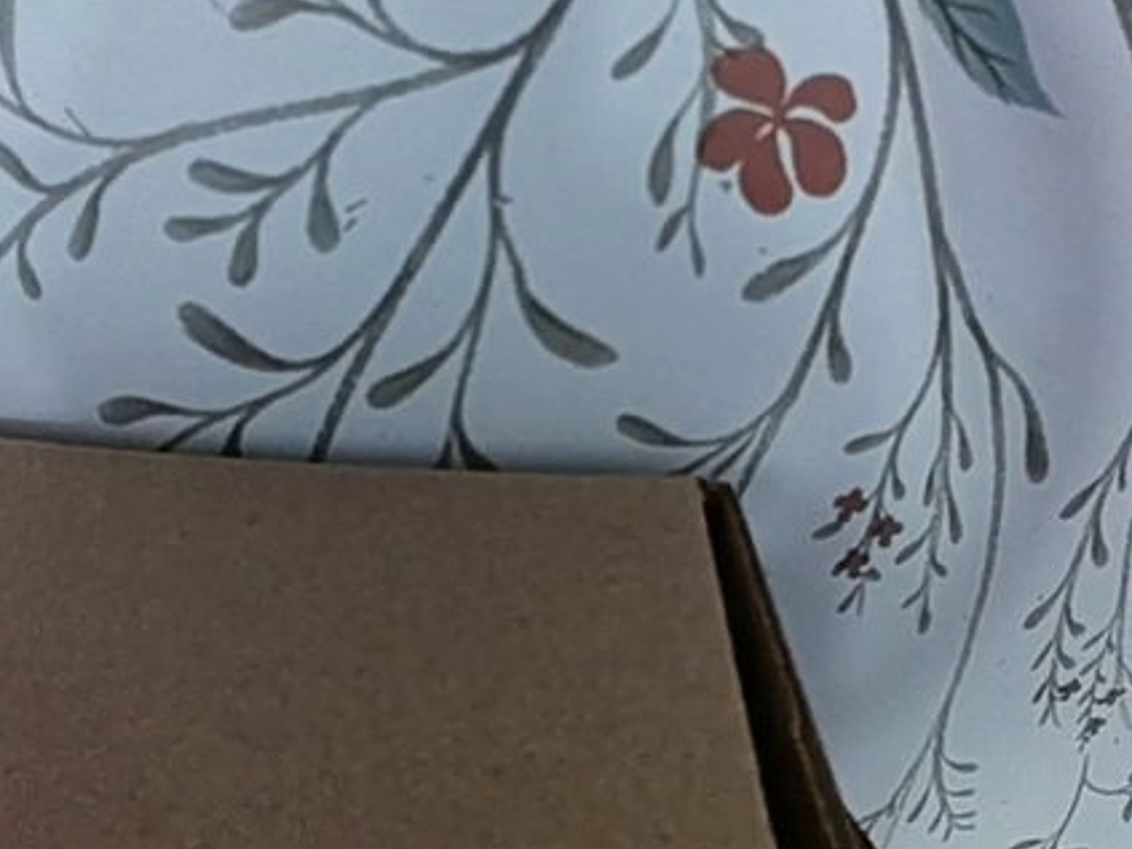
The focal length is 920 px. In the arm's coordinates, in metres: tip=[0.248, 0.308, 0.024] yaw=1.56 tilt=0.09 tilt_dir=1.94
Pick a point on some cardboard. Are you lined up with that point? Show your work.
Cardboard: pixel (113, 711)
Spot straight below the gripper: (623, 702)
Offset right in the image ≈ -0.041 m
Offset up in the image ≈ 0.036 m
Image right, in the arm's axes = (cos(yaw), sin(yaw)) = (cos(1.56), sin(1.56)) = (0.011, 1.000)
Image up, in the arm's axes = (-sin(yaw), cos(yaw)) = (-1.000, 0.011)
Move = offset right × image right + offset up × image up = -0.041 × (0.011, 1.000) + 0.036 × (-1.000, 0.011) = (-0.036, -0.041) m
New position = tip + move = (0.248, 0.308) + (-0.036, -0.041) = (0.212, 0.267) m
Distance to move = √((-0.036)² + (-0.041)²) = 0.055 m
Lined up (within 0.02 m)? 0.055 ≥ 0.02, so no
